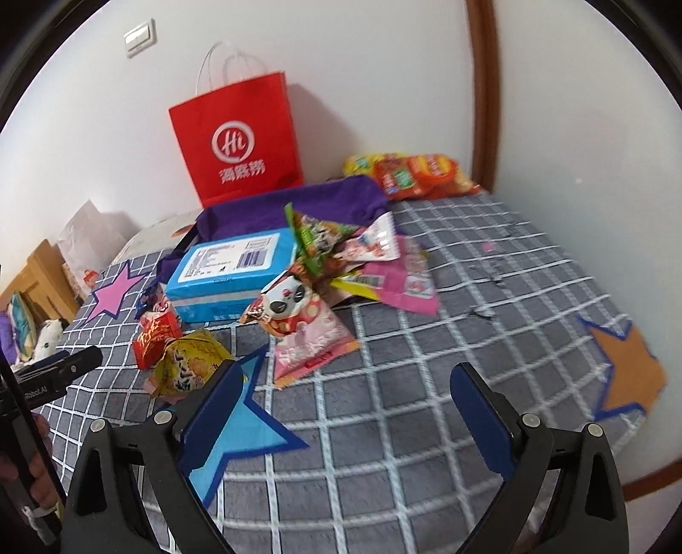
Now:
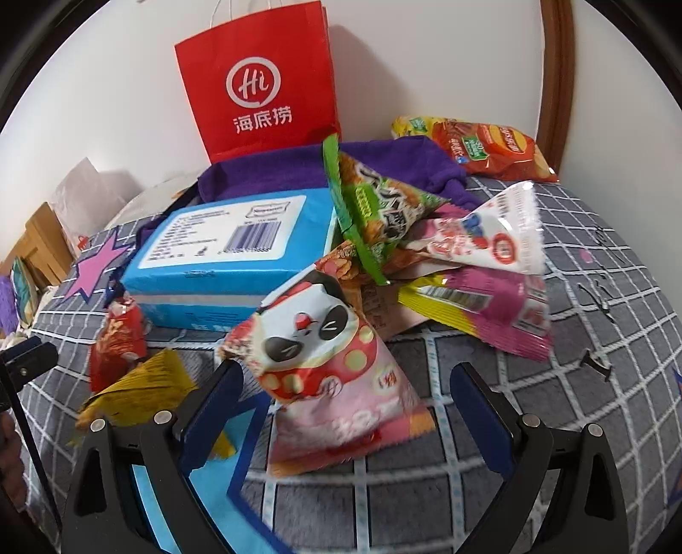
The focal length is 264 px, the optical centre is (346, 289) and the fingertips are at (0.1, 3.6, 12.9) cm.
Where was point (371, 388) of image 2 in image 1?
[321, 323]
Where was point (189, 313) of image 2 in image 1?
[213, 307]
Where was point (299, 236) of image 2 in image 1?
[277, 256]
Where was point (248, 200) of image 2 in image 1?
[243, 238]
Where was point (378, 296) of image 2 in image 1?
[325, 287]
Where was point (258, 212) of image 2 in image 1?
[252, 245]
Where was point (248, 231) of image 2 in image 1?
[249, 256]
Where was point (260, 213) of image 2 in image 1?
[254, 245]
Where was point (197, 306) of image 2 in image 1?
[220, 301]
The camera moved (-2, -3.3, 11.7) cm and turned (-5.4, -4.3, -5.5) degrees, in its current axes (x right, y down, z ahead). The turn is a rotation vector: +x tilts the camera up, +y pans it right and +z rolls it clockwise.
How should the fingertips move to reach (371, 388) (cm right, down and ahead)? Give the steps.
In image 1: (321, 323)
Lens distortion: small
With the camera's turn undone = (321, 323) rotated by (5.4, 4.3, 5.5) degrees = (339, 296)
Disparity in y = 296 - 388 = -92 px
Pixels from centre = 296 - 289 = 7 px
Depth = (focal length * move down - pixels from centre * move ahead) / disparity = (264 * (-3.3) - 7 * 11.7) / (-92) = (-871.2 - 81.9) / (-92) = -953.1 / (-92) = 10.4 cm
Right of the camera: about 1.0 cm
Down from the camera: about 4.1 cm
Offset = (right, down, depth) - fingertips = (1.0, 4.1, 10.4) - (0.1, 3.6, 12.9) = (0.9, 0.5, -2.5) cm
Between the fingers? maybe
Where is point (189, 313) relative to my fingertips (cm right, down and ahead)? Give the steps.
In image 1: (213, 307)
Lens distortion: large, but it mostly cancels out here
With the camera's turn undone = (213, 307) rotated by (5.4, 4.3, 5.5) degrees = (237, 270)
Disparity in x = 237 - 189 = 48 px
Pixels from centre = 237 - 346 = -109 px
Depth = (focal length * move right - pixels from centre * move ahead) / disparity = (264 * (-2) - (-109) * 11.7) / 48 = (-528 - (-1275.3)) / 48 = 747.3 / 48 = 15.6 cm
Right of the camera: about -10.7 cm
Down from the camera: about 1.6 cm
Offset = (right, down, depth) - fingertips = (-10.7, 1.6, 15.6) - (0.1, 3.6, 12.9) = (-10.8, -2.0, 2.7) cm
Between the fingers? no
